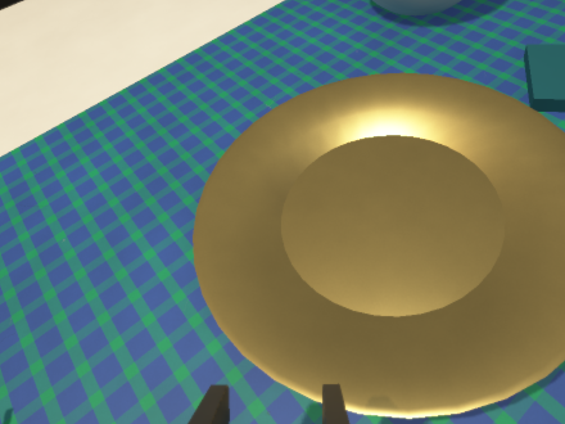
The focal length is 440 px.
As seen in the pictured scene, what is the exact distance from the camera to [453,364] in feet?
0.56

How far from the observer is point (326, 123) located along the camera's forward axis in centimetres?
26.7

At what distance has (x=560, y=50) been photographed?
26.5 cm

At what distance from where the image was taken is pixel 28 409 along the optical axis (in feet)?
0.69

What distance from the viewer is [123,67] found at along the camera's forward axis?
0.38 meters

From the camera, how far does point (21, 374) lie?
0.731ft

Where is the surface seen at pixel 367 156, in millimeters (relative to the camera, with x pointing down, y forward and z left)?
(-33, 253, -50)

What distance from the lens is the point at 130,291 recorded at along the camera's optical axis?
0.24 metres

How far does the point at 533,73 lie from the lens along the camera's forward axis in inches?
10.15

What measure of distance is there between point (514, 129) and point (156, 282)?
8.17 inches

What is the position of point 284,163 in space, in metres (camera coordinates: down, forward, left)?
(-0.029, 0.257, -0.002)
